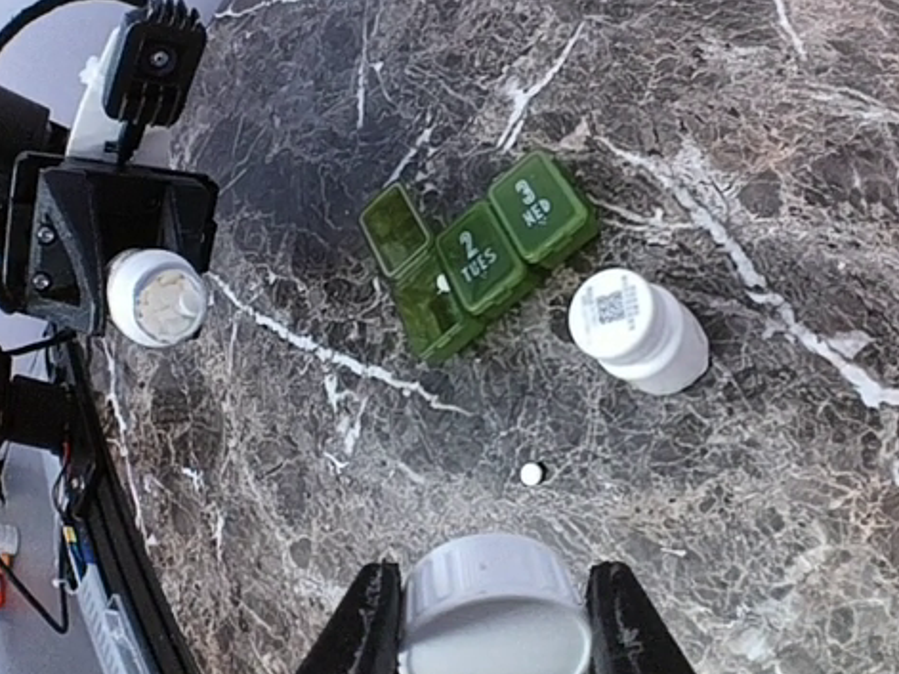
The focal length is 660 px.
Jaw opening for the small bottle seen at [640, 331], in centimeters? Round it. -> 3cm
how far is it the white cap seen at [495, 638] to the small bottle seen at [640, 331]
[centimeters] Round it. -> 10cm
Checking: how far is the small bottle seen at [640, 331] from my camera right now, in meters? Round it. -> 0.17m
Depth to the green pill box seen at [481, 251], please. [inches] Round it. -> 10in
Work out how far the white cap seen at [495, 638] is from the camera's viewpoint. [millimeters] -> 80mm
